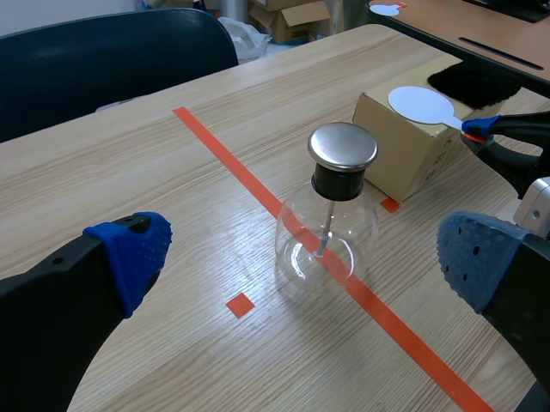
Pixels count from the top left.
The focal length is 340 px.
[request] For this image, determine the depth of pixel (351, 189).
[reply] Close to 0.249 metres.
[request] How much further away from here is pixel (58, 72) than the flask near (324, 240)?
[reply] Just about 0.216 metres.
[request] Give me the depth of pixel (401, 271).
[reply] Somewhere near 0.346 metres.
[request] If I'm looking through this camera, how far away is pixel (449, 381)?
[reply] I'd say 0.280 metres.
